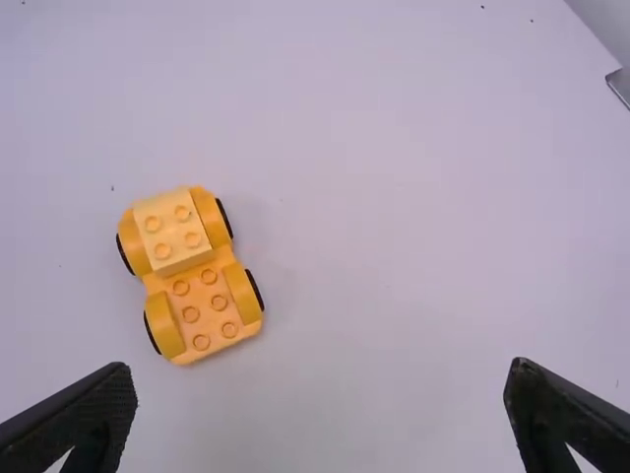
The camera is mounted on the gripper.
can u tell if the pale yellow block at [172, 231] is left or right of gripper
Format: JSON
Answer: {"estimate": "left"}
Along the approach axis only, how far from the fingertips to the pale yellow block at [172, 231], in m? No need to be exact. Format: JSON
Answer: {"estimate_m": 0.11}
